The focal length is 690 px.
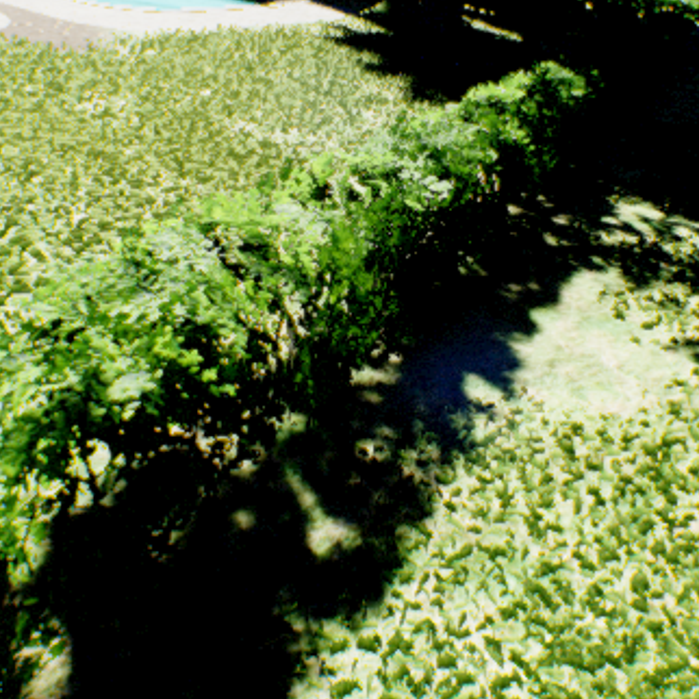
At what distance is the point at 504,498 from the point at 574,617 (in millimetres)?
1040

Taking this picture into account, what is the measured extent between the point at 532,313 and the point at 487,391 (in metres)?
1.81

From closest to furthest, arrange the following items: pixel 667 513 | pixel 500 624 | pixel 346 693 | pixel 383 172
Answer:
1. pixel 346 693
2. pixel 500 624
3. pixel 667 513
4. pixel 383 172

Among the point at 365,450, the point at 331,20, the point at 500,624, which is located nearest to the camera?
the point at 500,624

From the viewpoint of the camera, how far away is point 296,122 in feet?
42.4

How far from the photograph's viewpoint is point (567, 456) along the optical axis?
5.65 metres

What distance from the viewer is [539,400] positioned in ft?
20.8

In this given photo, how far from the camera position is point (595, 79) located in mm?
12943

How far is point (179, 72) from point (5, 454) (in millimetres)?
13820

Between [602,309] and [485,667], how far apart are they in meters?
5.05

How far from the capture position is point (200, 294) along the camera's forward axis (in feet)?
13.6

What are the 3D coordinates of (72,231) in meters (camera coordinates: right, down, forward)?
(-3.21, -1.43, 8.19)

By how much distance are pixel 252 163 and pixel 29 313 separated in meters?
5.00

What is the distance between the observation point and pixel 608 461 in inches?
221

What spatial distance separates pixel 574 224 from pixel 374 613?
7755mm

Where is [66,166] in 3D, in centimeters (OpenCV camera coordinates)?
(-402, -265, 984)

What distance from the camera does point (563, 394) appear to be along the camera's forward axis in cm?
646

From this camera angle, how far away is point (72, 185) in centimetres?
930

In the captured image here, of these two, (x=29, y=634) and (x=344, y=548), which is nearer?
(x=29, y=634)

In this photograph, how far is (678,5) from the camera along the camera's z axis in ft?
176

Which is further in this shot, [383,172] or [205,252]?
[383,172]

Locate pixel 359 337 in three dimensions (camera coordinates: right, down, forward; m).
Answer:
(0.10, -0.14, 6.07)
